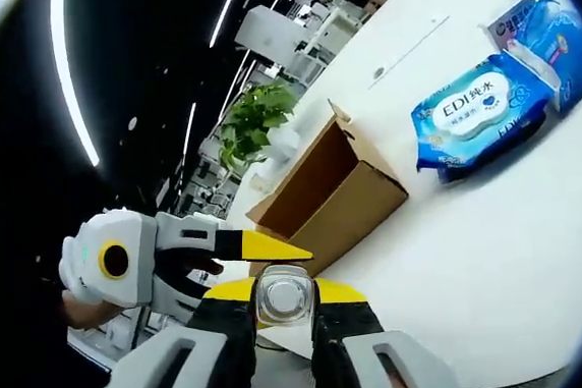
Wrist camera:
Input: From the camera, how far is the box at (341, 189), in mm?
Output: about 236 millimetres
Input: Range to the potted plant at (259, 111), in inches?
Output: about 28.8 inches
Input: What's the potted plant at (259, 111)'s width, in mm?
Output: about 157 millimetres
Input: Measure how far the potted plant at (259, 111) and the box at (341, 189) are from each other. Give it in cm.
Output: about 57.5 centimetres
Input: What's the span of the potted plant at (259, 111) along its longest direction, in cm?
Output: about 36.8 centimetres
